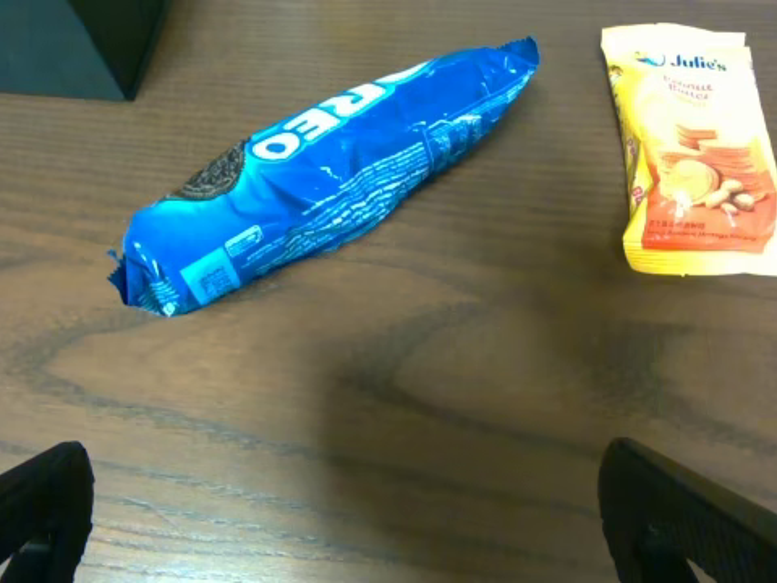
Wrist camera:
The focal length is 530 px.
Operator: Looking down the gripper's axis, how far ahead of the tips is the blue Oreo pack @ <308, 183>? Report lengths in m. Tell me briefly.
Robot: 0.120 m in the pointing direction.
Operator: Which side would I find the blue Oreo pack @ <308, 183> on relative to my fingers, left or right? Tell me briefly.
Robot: Left for the blue Oreo pack @ <308, 183>.
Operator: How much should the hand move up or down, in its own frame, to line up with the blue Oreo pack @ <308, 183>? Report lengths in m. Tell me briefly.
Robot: Approximately 0.026 m up.
